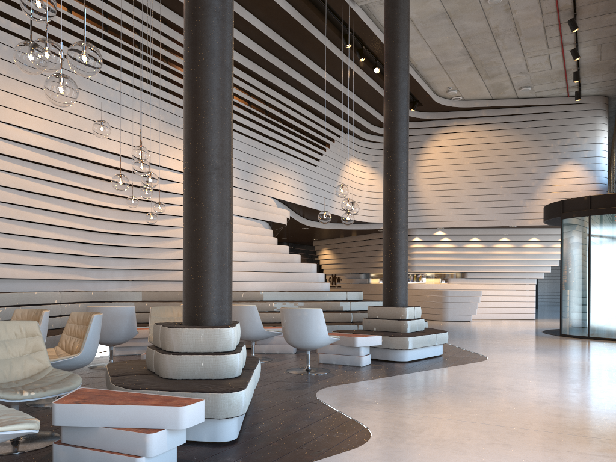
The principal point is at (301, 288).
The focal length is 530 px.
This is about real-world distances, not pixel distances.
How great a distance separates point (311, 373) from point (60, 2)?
5791 mm

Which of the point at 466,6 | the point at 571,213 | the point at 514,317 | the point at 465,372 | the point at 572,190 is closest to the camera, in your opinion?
the point at 465,372

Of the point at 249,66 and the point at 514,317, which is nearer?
the point at 249,66

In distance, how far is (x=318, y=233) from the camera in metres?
17.1

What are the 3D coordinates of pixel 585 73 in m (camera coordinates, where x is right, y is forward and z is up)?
(6.79, 12.72, 5.16)

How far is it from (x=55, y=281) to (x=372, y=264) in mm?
11650

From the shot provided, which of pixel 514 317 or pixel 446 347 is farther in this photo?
pixel 514 317

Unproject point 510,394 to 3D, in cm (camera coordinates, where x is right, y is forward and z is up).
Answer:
(196, 497, -99)

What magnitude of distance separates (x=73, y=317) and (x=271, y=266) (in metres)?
5.13

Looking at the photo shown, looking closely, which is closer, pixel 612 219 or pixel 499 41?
pixel 612 219

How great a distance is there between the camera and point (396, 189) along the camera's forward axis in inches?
305

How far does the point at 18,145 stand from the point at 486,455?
6119 mm

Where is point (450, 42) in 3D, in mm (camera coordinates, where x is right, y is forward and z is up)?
(3134, 11154, 5173)

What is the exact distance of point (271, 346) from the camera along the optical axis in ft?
25.9

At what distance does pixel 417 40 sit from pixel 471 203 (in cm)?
543

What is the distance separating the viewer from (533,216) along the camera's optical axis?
48.0 ft

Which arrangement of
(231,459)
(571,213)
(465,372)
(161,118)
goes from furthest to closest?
(571,213) > (161,118) > (465,372) > (231,459)

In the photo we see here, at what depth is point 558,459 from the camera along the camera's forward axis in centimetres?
310

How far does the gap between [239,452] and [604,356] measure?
658cm

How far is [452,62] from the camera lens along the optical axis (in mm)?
12172

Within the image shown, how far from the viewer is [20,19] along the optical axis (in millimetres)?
6291

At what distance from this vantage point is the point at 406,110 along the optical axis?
7786 mm

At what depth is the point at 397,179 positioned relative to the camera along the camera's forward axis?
25.4ft
